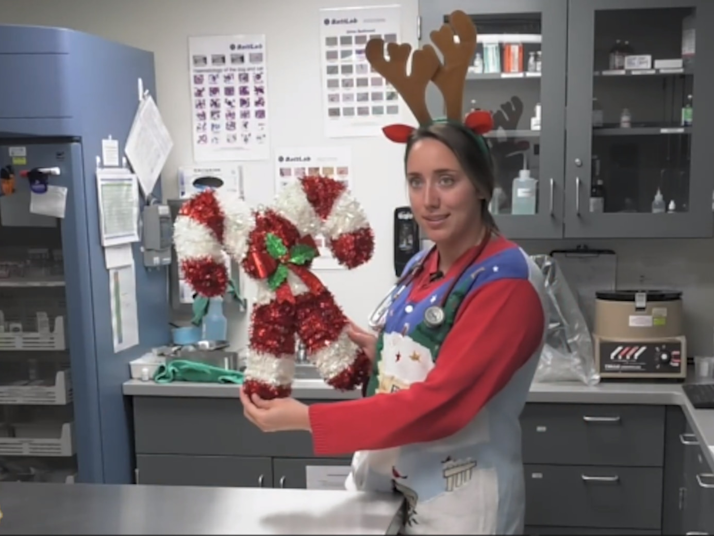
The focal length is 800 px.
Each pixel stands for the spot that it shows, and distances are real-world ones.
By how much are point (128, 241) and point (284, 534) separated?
179cm

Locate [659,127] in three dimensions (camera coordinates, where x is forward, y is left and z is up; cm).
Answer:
(270, -101, 47)

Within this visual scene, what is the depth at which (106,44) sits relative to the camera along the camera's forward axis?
263cm

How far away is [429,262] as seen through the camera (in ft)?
5.51

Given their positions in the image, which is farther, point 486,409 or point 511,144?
point 511,144

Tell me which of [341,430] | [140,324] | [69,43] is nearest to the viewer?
[341,430]

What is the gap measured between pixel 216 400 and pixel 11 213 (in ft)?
3.04

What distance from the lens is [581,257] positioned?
2.99m

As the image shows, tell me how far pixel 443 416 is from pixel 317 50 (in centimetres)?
197

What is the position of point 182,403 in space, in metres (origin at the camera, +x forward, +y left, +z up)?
(2.70, 0.59, -0.46)

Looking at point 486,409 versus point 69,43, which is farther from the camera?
point 69,43

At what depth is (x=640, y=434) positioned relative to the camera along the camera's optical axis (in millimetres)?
2518

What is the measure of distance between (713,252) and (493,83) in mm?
1030

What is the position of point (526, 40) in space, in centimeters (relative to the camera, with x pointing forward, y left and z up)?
(268, -56, 76)

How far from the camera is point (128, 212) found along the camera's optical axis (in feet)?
9.02

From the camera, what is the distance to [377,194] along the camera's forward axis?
120 inches

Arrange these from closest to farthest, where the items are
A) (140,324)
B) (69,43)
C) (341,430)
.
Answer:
(341,430) < (69,43) < (140,324)

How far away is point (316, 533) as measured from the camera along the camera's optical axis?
119 centimetres

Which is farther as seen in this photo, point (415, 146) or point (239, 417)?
point (239, 417)

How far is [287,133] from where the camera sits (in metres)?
3.06

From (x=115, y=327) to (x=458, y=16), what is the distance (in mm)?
1691

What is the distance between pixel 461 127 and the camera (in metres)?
1.50

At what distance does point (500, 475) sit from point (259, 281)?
23.4 inches
